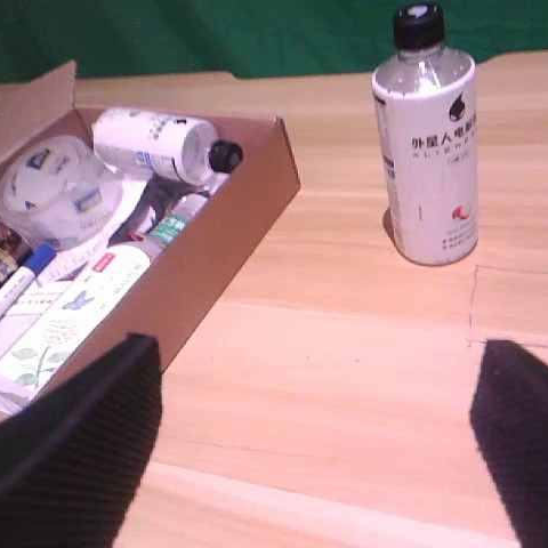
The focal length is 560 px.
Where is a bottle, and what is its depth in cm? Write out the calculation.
Location: (426, 136)
Endpoints: (380, 136), (477, 133)
Span in the image = √((477 - 380)² + (136 - 133)²) = 97 px
Actual span ≈ 6.3 cm
Depth = focal length × actual span / span in the image = 560 × 6.3 / 97 = 36.4 cm
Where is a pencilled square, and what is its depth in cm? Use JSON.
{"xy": [524, 306], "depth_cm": 39.3}
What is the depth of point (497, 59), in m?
0.666
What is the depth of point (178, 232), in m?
0.401
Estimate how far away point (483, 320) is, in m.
0.392
